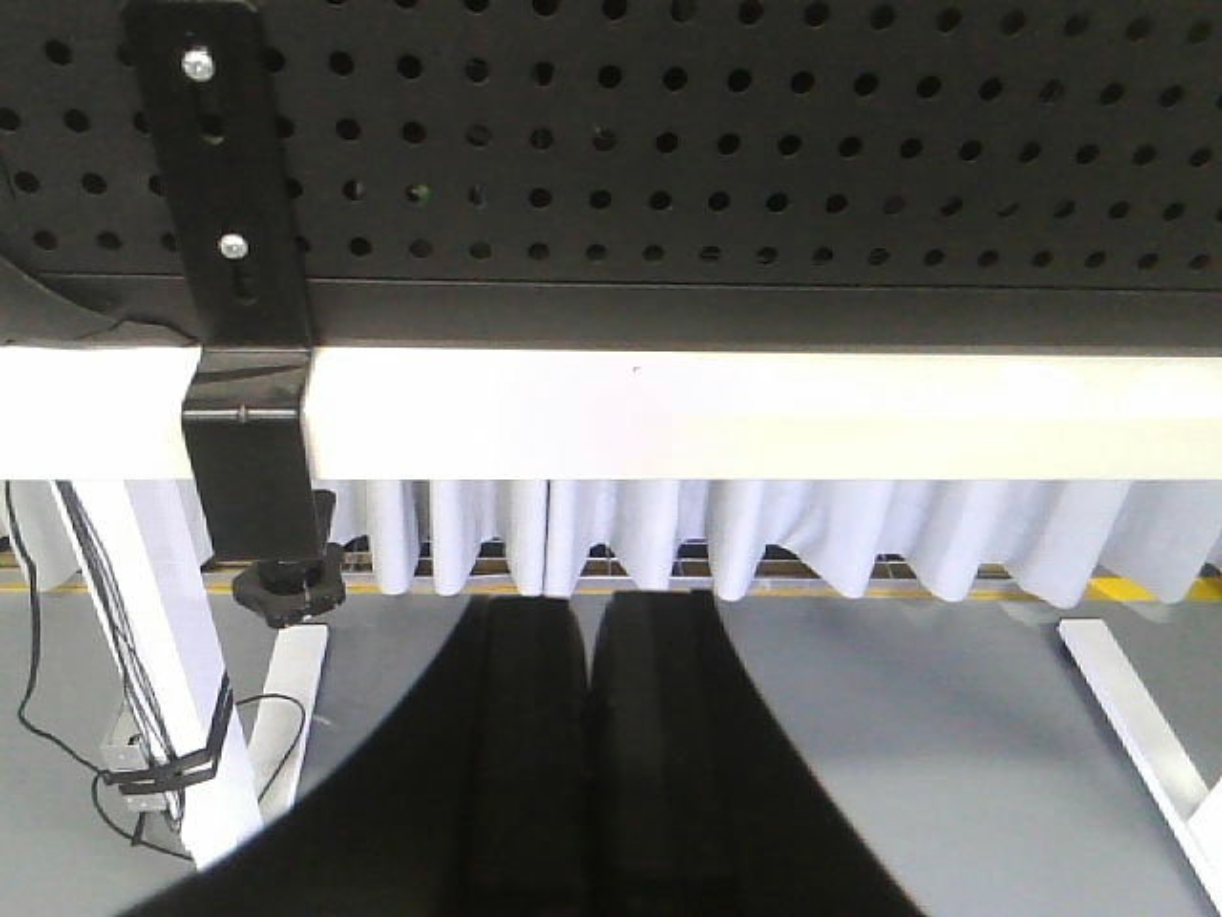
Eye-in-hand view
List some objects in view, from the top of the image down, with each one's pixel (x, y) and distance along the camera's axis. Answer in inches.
1. black metal bracket: [205, 86]; 8.6 in
2. black perforated metal panel: [974, 144]; 9.9 in
3. white curtain: [1051, 537]; 51.2 in

